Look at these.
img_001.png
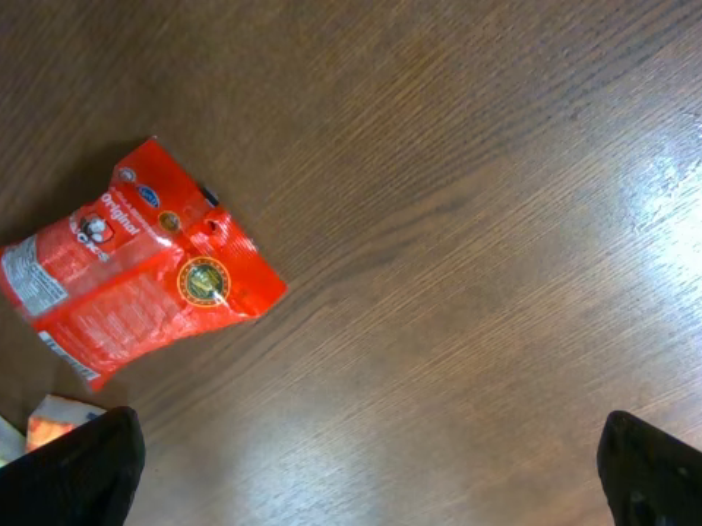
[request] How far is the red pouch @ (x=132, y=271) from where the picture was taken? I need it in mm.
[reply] 254
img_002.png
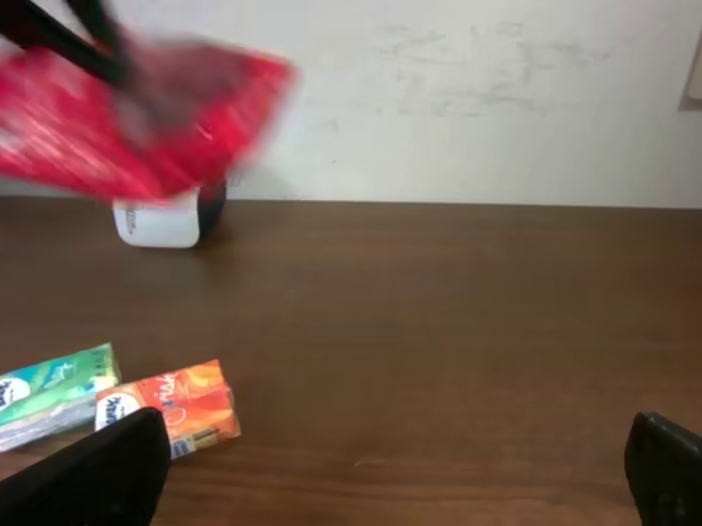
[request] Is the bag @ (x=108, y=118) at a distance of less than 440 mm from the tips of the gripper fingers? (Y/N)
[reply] Y
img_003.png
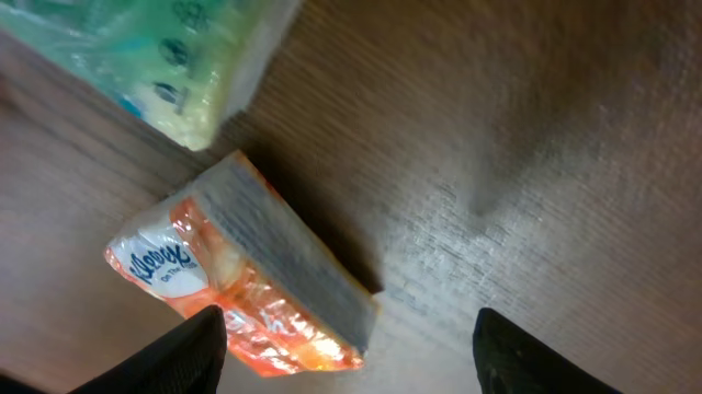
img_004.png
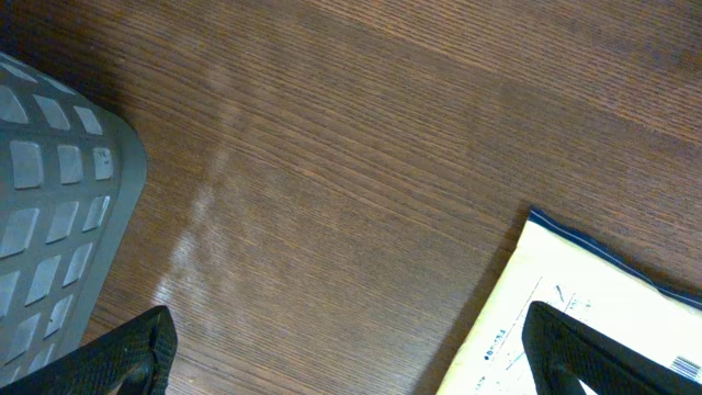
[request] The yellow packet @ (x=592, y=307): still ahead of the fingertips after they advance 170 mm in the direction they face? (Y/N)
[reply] N
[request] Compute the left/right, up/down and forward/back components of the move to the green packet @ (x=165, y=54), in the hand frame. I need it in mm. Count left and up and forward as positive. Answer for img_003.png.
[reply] [+30, +68, -10]
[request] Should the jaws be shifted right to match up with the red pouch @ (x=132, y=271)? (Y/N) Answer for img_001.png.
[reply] N
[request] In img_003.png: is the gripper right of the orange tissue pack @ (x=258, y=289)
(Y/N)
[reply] Y
